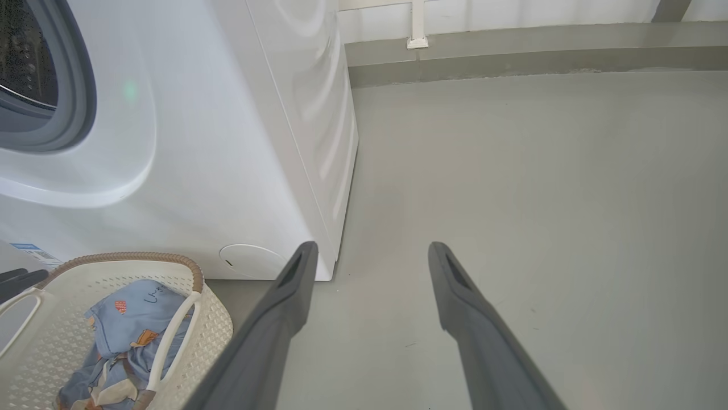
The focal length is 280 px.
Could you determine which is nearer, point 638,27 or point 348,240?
point 348,240

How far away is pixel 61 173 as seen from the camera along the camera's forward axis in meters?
0.326

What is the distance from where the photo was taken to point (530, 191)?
539 mm

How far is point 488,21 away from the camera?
0.947 m

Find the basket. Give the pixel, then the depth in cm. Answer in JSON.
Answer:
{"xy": [213, 331], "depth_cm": 35.9}

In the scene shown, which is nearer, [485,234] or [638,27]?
[485,234]

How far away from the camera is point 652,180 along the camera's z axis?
1.683ft

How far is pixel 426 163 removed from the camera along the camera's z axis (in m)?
0.633

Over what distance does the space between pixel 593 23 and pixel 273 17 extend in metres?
1.161

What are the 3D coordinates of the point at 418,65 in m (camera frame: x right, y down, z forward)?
(0.167, -0.420, 0.846)

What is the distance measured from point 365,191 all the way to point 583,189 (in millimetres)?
418

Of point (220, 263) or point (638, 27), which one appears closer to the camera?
point (220, 263)

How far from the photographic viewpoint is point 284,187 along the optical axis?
0.288m

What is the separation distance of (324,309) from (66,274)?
384 millimetres

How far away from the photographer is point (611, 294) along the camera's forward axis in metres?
0.387

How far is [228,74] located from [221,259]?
0.996 ft

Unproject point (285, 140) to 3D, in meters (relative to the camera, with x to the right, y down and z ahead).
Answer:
(-0.078, -0.063, 0.280)

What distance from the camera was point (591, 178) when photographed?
0.538m
